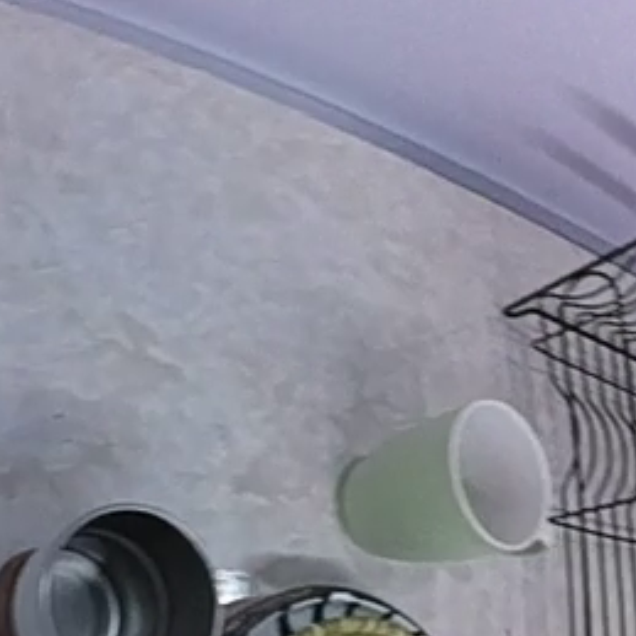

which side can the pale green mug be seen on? right
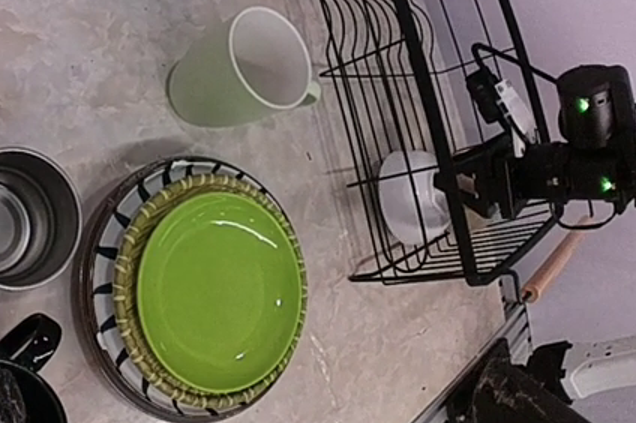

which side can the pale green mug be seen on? left
